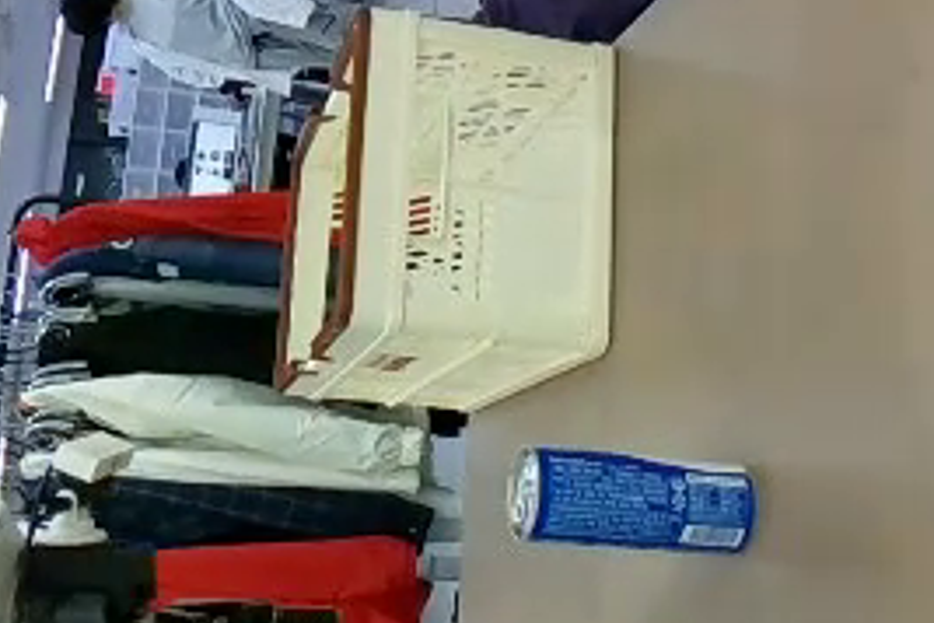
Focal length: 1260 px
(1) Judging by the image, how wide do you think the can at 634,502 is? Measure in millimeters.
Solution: 50 millimeters
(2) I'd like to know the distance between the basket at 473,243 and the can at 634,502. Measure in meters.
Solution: 0.297 meters
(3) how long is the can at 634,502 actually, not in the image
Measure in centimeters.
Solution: 13.9 centimeters
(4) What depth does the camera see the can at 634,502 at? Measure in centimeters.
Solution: 68.1 centimeters
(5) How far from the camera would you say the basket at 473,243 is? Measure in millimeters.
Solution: 910 millimeters
